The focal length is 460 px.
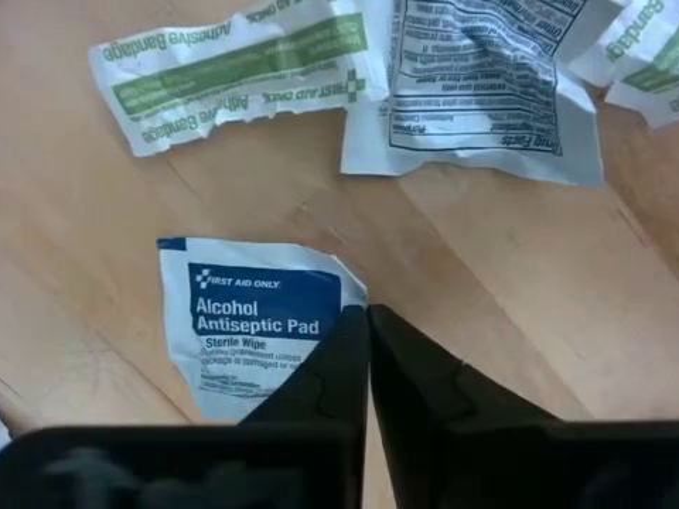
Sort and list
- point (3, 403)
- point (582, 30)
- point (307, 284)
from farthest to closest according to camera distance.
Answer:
point (3, 403) → point (307, 284) → point (582, 30)

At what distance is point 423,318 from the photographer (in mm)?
117

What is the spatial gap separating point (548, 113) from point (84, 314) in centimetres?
12.3

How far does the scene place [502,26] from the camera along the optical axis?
3.25 inches

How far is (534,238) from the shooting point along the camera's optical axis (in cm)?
10.5

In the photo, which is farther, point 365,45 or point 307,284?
point 307,284

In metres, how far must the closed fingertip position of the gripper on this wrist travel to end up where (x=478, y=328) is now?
0.03

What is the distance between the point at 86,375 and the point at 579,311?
5.43 inches

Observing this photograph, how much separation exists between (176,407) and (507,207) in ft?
0.36

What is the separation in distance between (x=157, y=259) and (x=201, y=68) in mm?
49

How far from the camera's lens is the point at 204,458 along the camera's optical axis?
0.109 feet

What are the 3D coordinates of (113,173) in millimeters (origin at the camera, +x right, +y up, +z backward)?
(-53, 19, -106)

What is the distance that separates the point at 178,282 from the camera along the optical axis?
113 millimetres

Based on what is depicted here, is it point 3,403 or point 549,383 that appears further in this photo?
point 3,403

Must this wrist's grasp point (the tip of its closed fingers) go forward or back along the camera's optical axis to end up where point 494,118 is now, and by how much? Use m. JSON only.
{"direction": "back", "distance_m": 0.020}

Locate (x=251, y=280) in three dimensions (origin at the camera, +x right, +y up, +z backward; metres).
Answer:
(-0.021, -0.006, -0.109)

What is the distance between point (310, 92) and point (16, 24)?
0.06m

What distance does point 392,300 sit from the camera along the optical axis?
115mm

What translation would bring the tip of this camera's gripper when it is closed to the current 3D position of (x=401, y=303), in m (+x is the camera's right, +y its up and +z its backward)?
(0.007, 0.006, -0.006)

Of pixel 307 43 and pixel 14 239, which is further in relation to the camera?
pixel 14 239

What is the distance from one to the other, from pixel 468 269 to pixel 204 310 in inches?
2.58

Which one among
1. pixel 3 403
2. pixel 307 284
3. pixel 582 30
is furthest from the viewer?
pixel 3 403

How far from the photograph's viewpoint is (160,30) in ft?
0.29

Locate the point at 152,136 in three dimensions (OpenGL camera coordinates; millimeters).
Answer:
(-40, 25, -97)

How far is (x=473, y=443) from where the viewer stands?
0.05 meters

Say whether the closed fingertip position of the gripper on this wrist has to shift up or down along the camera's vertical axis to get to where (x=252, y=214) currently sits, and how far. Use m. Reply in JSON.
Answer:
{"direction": "up", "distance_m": 0.028}

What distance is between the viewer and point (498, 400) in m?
0.06
